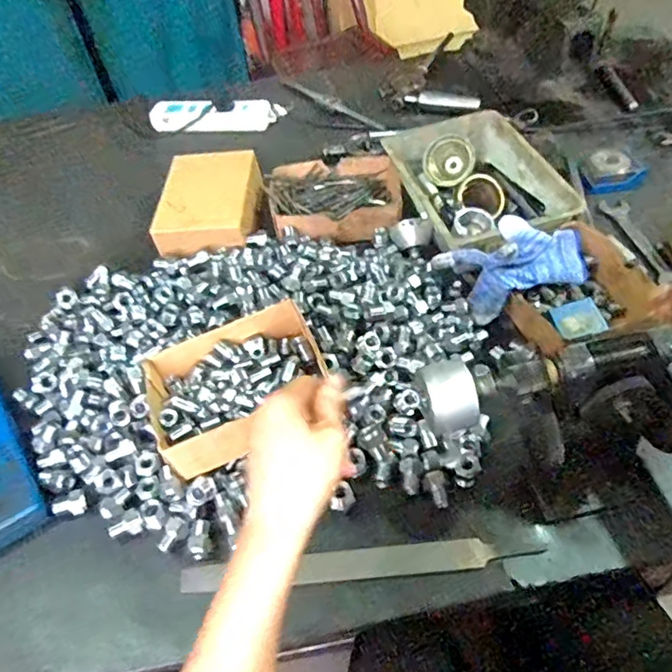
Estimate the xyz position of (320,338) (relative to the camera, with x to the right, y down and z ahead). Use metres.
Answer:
(-0.016, 0.003, 0.611)

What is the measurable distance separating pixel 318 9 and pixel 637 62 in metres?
1.26

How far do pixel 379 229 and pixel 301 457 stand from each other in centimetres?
44.8

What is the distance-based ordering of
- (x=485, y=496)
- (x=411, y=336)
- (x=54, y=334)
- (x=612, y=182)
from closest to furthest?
(x=485, y=496) < (x=411, y=336) < (x=54, y=334) < (x=612, y=182)

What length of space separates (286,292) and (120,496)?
0.28 m

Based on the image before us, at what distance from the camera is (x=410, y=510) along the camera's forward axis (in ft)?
1.64

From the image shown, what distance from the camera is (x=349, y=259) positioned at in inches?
26.93

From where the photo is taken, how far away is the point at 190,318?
2.148 feet

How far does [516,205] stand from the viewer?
717mm

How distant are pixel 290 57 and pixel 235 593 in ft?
6.61

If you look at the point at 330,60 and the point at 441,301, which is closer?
the point at 441,301

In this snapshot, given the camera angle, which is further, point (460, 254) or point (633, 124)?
point (633, 124)

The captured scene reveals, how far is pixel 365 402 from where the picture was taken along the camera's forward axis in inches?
21.58

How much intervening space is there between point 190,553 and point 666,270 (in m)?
0.61

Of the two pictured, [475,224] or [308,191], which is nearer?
[475,224]

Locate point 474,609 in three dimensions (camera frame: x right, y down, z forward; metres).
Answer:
(0.140, 0.277, 0.573)

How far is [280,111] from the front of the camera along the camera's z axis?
3.192ft

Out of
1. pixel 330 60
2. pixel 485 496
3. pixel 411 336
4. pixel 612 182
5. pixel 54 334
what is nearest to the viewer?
pixel 485 496

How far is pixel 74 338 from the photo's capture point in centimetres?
65.8

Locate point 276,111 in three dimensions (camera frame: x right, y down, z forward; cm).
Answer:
(-10.3, -38.6, 97.3)

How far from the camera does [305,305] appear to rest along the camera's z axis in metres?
0.64

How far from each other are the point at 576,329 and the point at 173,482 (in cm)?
42.6

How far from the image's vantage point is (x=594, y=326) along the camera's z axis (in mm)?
592
